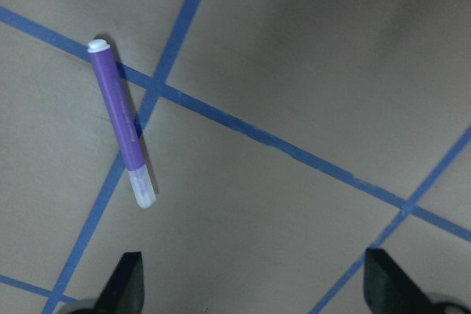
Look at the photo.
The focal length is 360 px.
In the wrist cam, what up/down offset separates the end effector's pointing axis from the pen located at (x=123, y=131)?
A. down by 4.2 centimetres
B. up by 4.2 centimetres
B
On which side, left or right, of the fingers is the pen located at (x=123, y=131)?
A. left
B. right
A
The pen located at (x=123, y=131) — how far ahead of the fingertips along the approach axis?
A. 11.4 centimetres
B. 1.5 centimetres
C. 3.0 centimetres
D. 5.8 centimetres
A
